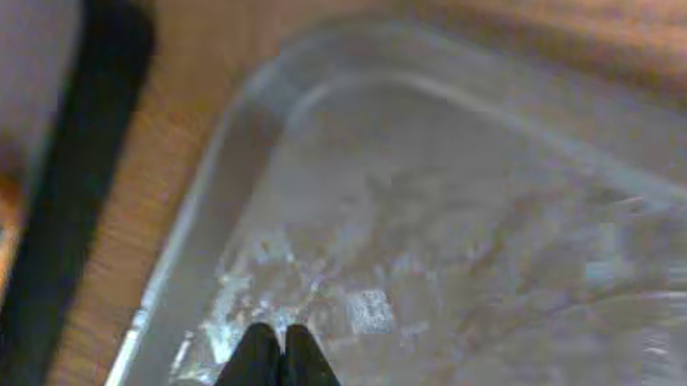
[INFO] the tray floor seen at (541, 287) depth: 6.1 inches.
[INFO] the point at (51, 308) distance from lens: 7.9 inches.
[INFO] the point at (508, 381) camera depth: 6.3 inches.
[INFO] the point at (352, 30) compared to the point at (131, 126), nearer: The point at (352, 30).
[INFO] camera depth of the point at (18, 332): 7.6 inches.
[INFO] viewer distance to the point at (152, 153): 7.8 inches.
